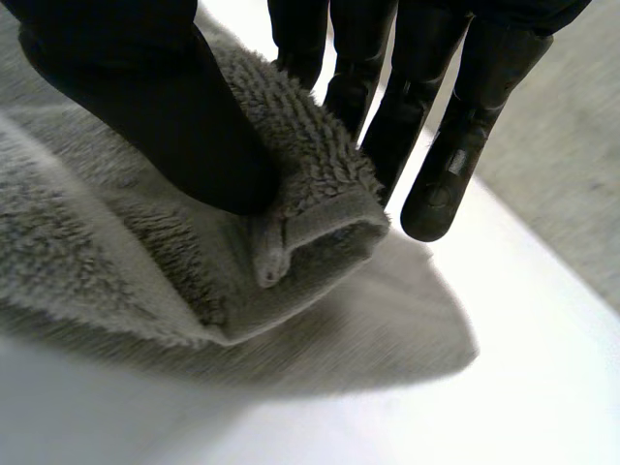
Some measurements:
distance from point (x=564, y=252) to point (x=492, y=187) (centimeters)? Number only.
Answer:
14.6
How far is point (x=359, y=383) away from point (x=170, y=387) (centimeters)? Number only.
Answer:
9.2
Which is farther from the spot the photo was taken from, point (x=170, y=387) or point (x=359, y=383)?
Answer:
point (x=359, y=383)
Point (x=546, y=73) or point (x=580, y=341), which one's closer?
Answer:
point (x=580, y=341)
What is the depth value of point (x=492, y=187) (centimeters)? Number only.
Answer:
61.4
i need the depth for point (x=564, y=252)
[centimeters] Number only.
Answer:
58.8
Does point (x=568, y=154) fall at a range of less than 20cm from the camera? Yes or no?
Answer:
No.
From point (x=568, y=154), how far is point (x=546, y=73) (centimeters)? Number only.
Answer:
12.0
